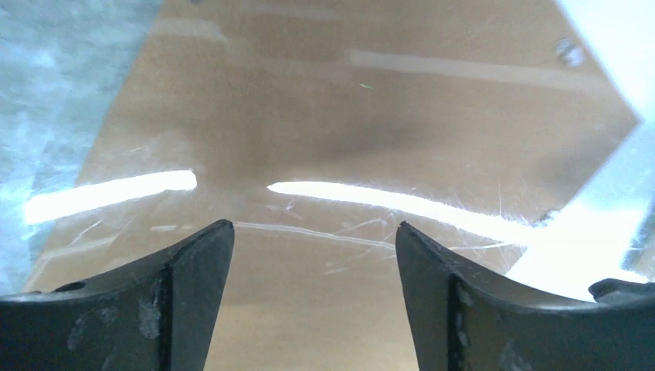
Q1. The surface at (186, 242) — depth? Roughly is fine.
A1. 11 cm

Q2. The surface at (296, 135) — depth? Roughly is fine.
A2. 18 cm

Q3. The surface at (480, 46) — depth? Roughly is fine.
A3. 19 cm

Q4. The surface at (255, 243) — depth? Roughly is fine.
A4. 20 cm

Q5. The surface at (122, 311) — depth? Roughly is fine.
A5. 7 cm

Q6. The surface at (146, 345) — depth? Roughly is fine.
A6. 8 cm

